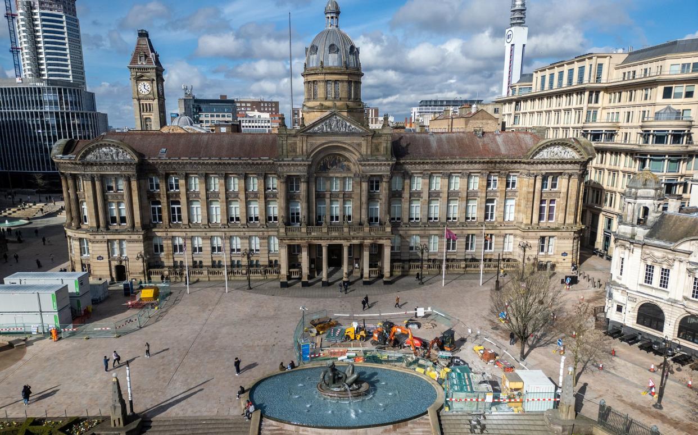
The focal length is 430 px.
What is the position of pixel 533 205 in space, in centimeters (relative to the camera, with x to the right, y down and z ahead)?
(2491, -160, 5850)

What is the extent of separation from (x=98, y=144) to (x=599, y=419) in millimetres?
58941

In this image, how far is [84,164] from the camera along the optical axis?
54.8 m

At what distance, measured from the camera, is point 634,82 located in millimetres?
65625

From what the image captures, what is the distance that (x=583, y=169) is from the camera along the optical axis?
5747 cm

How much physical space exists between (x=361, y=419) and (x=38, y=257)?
64761mm

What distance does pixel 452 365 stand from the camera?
35750 millimetres

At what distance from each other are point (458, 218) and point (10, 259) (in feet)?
228

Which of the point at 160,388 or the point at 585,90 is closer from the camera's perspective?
the point at 160,388

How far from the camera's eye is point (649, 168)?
60.6m

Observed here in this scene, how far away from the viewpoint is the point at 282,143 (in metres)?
54.4

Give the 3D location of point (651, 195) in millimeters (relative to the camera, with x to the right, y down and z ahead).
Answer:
(29186, -2114, 41688)

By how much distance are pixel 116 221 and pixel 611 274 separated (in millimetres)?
59252

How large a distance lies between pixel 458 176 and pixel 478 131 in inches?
306

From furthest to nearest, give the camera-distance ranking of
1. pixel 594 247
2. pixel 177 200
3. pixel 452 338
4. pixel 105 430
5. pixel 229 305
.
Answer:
pixel 594 247
pixel 177 200
pixel 229 305
pixel 452 338
pixel 105 430

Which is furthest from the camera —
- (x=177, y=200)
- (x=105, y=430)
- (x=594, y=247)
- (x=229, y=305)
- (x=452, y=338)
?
(x=594, y=247)

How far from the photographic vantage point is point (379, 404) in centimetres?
3133

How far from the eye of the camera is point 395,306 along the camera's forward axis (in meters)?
48.9

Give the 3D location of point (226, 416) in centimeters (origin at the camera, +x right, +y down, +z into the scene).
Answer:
(-856, 1390, 3012)

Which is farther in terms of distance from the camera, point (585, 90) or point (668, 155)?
point (585, 90)

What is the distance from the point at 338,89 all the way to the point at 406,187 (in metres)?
19.5

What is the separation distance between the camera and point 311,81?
66688 mm

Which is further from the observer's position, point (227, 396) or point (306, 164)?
point (306, 164)
